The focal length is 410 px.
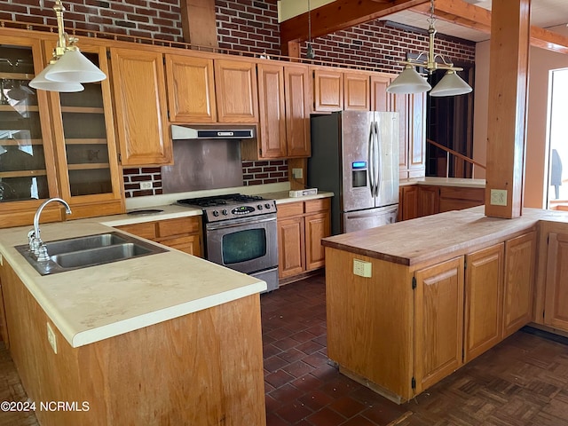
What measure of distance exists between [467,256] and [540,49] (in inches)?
233

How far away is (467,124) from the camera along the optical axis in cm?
738

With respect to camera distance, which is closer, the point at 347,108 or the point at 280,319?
the point at 280,319

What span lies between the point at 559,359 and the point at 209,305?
2.42m

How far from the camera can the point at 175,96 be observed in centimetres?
364

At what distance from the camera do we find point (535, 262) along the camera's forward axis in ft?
9.61

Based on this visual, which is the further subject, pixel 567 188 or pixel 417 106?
pixel 567 188

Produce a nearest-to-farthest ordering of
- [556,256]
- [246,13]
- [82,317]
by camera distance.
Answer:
[82,317] → [556,256] → [246,13]

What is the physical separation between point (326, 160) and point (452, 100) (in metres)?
4.07

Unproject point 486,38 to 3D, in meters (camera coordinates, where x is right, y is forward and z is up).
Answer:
(3.36, 6.84, 2.89)

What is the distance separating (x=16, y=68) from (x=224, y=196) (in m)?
2.05

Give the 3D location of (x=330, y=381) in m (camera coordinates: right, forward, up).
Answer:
(0.28, 2.48, -1.01)

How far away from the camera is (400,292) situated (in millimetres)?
2086

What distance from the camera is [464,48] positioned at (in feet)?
22.8

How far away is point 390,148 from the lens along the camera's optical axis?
4812mm

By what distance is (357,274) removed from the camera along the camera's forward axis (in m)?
2.30

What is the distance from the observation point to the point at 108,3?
12.0ft

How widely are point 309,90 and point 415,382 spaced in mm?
3360

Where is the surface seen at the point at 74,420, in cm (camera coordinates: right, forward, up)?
(-71, 139, -70)

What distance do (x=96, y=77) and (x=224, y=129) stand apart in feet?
6.86

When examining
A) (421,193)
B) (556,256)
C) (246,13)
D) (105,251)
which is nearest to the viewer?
(105,251)

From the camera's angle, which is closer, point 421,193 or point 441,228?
point 441,228

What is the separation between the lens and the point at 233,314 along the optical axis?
151 cm
